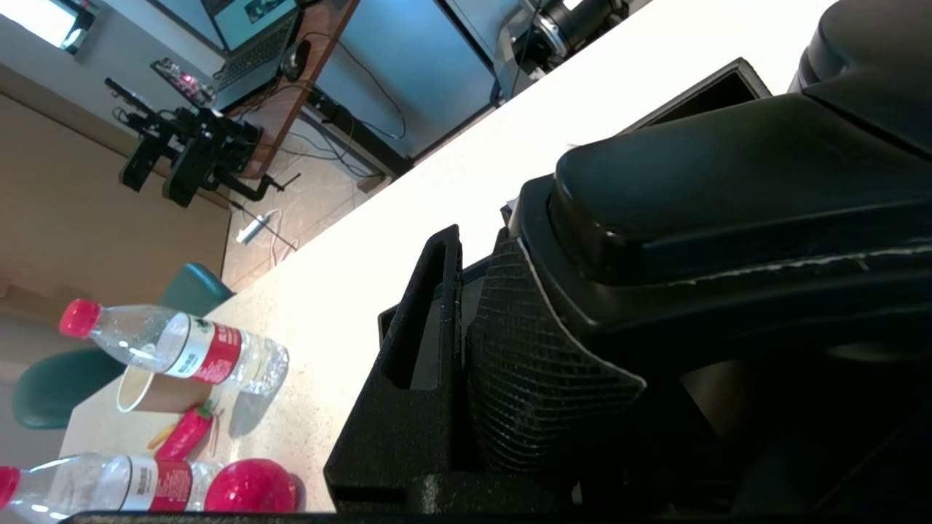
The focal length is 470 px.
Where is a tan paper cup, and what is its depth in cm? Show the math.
Pixel: (150, 391)
Edges: (119, 387), (199, 405)
Apparent size = sqrt((199 - 119)^2 + (405 - 387)^2) = 82 px
True size: about 9.8 cm
Depth = focal length * true size / apparent size = 470 * 9.8 / 82 = 56.2 cm
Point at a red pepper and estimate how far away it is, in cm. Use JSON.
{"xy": [192, 428], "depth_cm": 56.6}
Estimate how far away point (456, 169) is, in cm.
50.3
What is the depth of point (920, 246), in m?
0.049
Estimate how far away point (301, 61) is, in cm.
103.6
